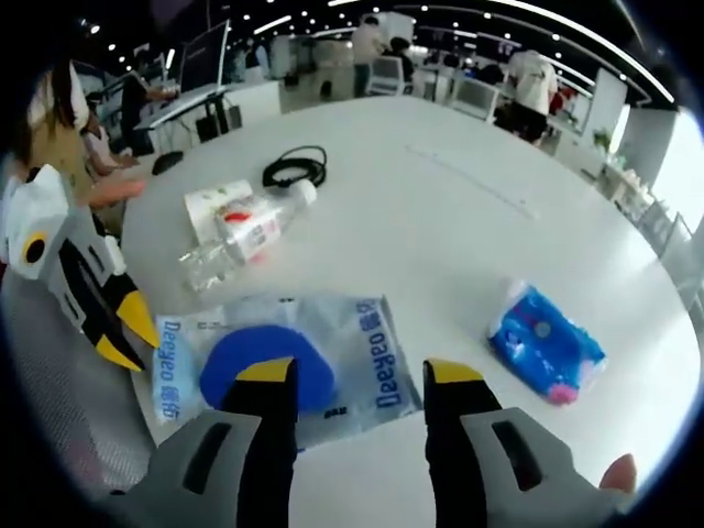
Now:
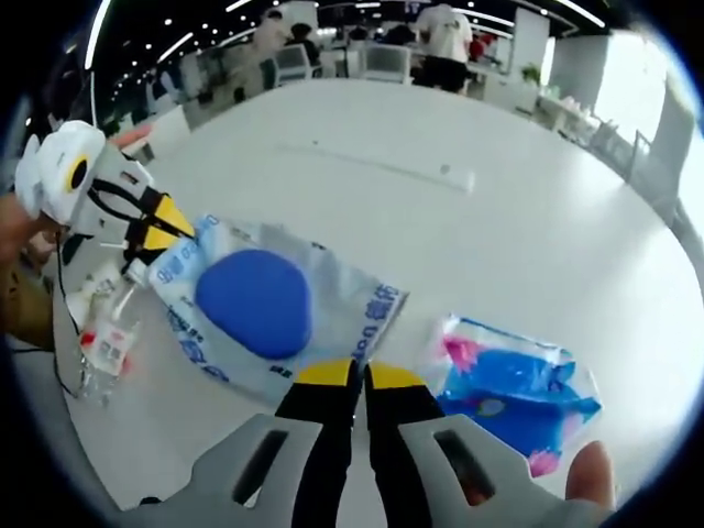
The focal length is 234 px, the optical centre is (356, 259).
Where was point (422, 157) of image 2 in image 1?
[508, 190]
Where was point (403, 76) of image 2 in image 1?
[487, 114]
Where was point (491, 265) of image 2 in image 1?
[544, 265]
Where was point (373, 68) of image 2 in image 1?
[461, 100]
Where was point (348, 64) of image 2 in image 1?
[436, 87]
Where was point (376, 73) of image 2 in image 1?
[464, 105]
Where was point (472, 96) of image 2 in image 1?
[545, 149]
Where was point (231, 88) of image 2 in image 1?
[319, 79]
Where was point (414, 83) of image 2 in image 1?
[495, 123]
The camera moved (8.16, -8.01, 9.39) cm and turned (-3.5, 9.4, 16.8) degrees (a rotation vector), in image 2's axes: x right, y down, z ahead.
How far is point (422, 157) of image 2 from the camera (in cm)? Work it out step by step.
In image 1: (508, 190)
Lens distortion: too large to triangulate
Estimated depth: about 29.4 cm
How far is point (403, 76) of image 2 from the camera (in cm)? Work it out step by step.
In image 1: (487, 114)
Lens distortion: too large to triangulate
Estimated depth: about 164.2 cm
